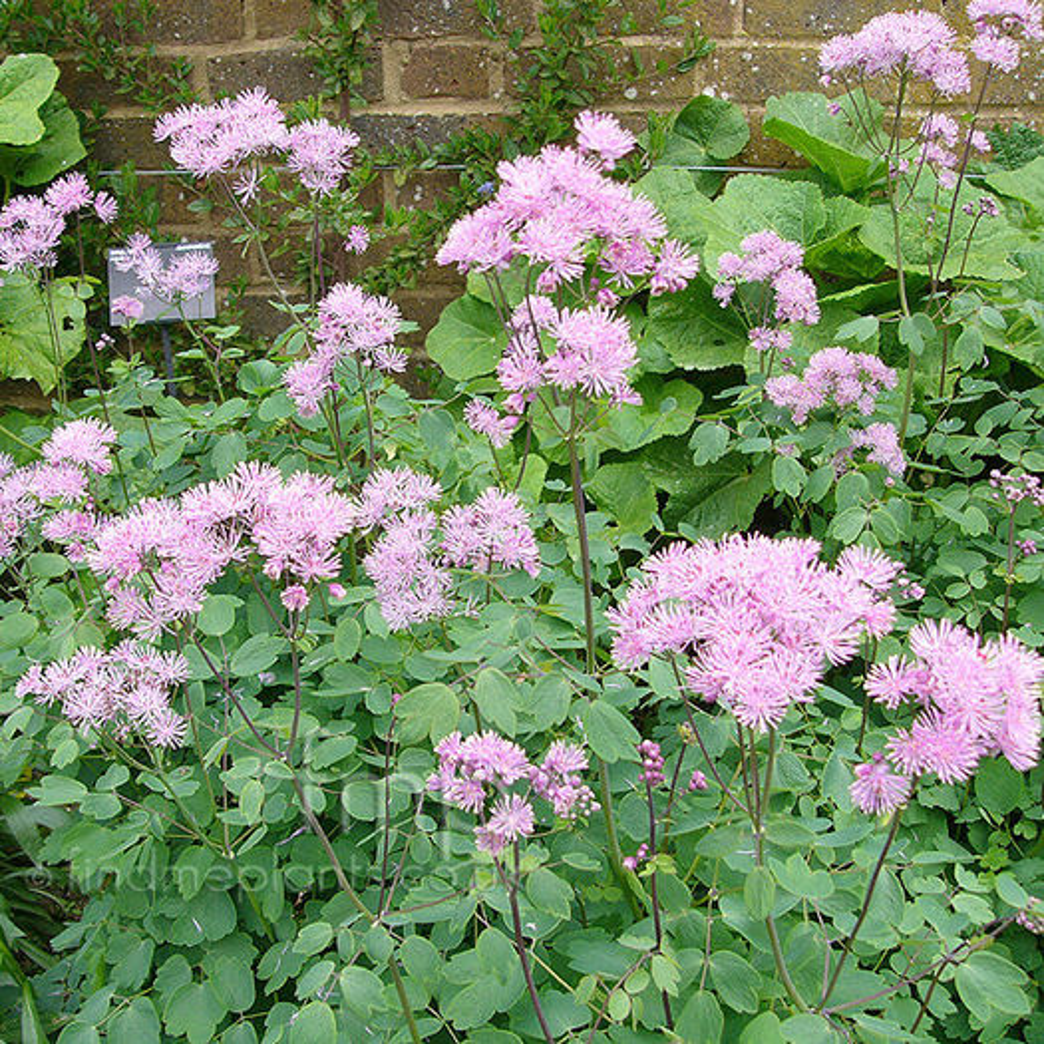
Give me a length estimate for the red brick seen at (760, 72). I'd put the red brick seen at (760, 72) at 0.18 metres.
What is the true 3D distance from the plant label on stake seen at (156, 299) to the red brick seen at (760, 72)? I get 0.99 metres.
